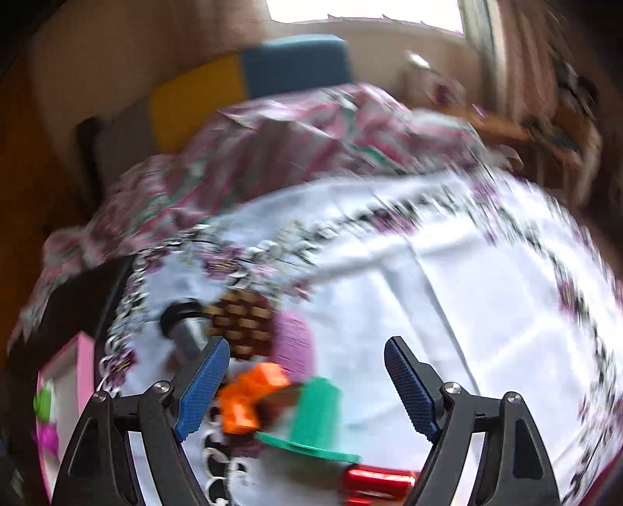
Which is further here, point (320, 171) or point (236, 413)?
point (320, 171)

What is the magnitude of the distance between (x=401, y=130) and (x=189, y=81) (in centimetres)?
76.4

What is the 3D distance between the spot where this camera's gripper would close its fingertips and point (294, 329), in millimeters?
75

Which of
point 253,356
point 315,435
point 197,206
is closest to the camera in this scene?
point 315,435

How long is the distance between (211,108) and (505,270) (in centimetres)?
91.3

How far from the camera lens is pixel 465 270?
22.9 cm

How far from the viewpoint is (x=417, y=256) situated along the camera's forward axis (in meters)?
0.25

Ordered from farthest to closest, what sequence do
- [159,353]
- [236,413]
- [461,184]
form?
[461,184], [159,353], [236,413]

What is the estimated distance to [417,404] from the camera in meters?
0.07

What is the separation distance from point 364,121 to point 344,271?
1.014ft

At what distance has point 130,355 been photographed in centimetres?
23.0

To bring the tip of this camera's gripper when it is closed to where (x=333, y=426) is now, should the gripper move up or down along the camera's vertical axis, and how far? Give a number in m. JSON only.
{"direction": "down", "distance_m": 0.071}

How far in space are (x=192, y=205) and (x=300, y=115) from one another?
34.1 centimetres

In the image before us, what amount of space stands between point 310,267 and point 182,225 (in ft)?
1.34

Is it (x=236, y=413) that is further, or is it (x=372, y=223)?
(x=372, y=223)

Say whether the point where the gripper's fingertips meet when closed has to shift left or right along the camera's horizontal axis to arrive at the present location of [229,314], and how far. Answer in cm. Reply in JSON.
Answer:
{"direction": "left", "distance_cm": 6.5}

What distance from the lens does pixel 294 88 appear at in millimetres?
635

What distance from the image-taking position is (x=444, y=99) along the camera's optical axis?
741 mm

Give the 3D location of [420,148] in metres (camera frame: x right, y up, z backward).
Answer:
(0.214, 0.230, -0.367)

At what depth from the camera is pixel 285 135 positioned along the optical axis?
41.4 cm

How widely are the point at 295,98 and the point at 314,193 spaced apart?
1.537ft

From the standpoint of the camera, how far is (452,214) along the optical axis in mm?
289

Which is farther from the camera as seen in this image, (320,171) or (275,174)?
(275,174)

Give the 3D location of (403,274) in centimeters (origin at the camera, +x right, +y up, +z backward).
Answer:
(10.5, -0.3, -24.4)

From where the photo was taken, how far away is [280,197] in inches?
14.29

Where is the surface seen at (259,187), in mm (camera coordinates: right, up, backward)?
(-99, 180, -481)

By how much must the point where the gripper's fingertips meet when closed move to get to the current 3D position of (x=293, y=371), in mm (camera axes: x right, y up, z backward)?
(-12, -42, -50)
